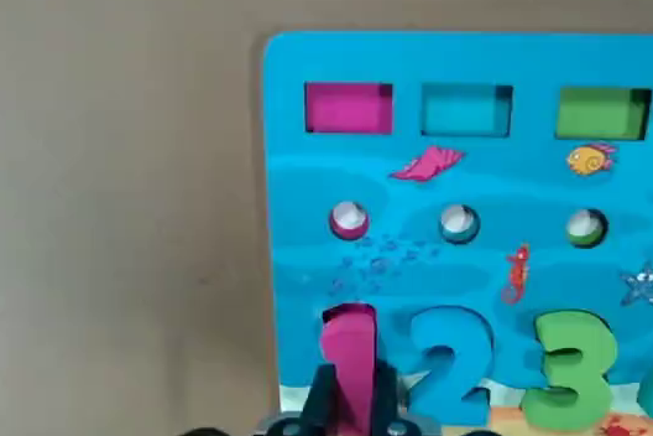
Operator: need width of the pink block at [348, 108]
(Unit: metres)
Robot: 0.014
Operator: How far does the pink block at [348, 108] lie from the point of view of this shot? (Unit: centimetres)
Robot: 13.6
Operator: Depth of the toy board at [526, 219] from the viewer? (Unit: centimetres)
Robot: 14.0
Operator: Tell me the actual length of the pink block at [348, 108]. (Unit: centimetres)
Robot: 2.4
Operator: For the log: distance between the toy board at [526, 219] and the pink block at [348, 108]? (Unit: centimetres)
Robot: 6.0
